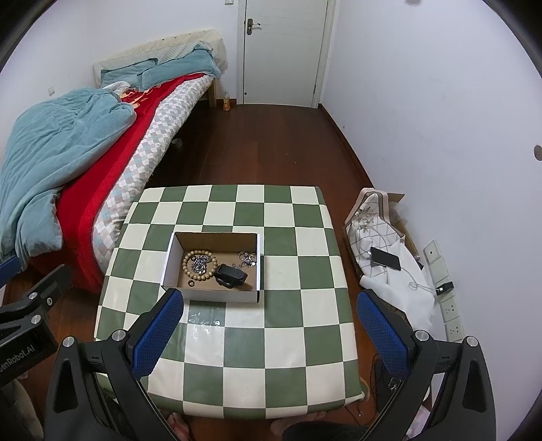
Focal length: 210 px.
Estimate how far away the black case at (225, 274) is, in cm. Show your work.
Physical size ≈ 6.1 cm
Opposite edges: (215, 270), (244, 283)
Size in pixels = sqrt((244 - 215)^2 + (283 - 270)^2) = 32 px
Depth = focal length * physical size / size in pixels = 210 * 6.1 / 32 = 40.0 cm
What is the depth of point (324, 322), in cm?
38.1
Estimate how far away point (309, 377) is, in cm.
31.5
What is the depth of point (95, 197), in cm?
47.2
